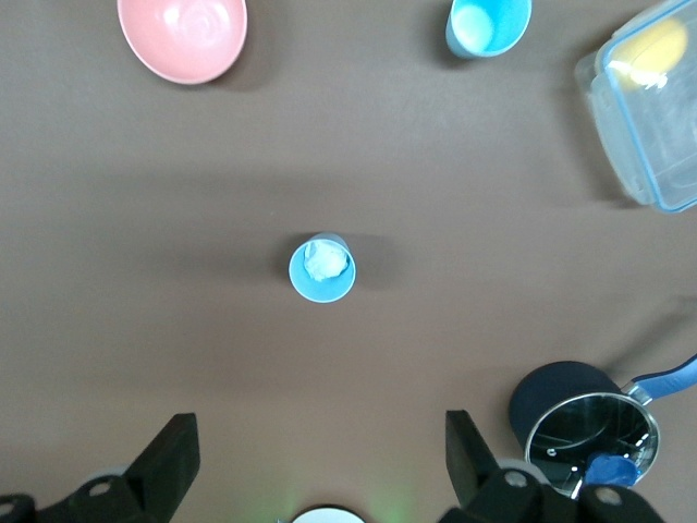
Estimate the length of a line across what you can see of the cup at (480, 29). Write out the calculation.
Actual size ≈ 7.8 cm
Edges: (447, 29), (525, 29)
Size in pixels = 525 - 447 = 78 px
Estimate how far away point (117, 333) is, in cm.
61.3
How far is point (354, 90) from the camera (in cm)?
50.3
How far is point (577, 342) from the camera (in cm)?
59.5
